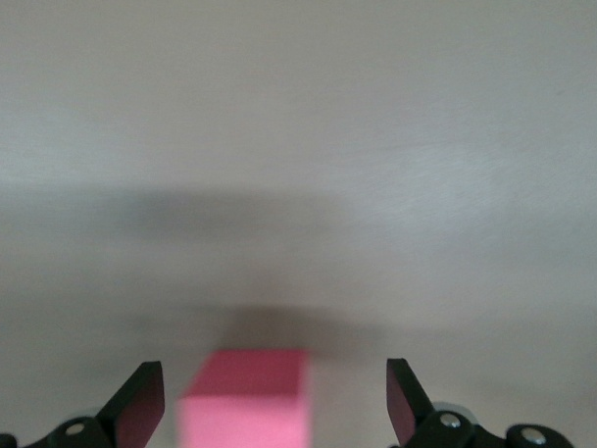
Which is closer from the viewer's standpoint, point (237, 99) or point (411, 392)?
point (411, 392)

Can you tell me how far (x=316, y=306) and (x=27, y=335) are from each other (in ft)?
0.60

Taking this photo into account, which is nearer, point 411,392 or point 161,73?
point 411,392

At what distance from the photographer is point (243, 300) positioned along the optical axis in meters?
0.23

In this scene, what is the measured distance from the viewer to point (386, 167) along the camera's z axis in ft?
0.75

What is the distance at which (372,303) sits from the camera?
0.765 feet

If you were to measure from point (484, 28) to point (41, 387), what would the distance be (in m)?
0.35

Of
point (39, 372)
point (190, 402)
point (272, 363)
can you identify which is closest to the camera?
point (190, 402)

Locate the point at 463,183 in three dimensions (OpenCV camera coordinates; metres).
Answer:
(0.099, -0.024, 0.228)

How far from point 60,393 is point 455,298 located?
25.8cm

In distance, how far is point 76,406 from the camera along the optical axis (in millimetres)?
241

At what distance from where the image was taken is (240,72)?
22.9cm

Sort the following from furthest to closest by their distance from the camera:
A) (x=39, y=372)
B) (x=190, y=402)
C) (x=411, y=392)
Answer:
(x=39, y=372)
(x=190, y=402)
(x=411, y=392)

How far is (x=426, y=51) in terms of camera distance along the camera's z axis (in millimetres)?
225

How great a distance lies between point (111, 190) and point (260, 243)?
9.8 centimetres

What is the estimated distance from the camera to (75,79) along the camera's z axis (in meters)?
0.23

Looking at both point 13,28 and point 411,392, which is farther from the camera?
point 13,28

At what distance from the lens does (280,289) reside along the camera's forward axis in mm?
234

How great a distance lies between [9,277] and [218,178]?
14.7 cm

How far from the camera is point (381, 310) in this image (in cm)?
23.3

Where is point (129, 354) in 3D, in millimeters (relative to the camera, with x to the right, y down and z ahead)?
(-107, 83, 238)

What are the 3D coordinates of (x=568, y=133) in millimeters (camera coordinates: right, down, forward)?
(161, -54, 225)

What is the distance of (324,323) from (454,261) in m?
0.09
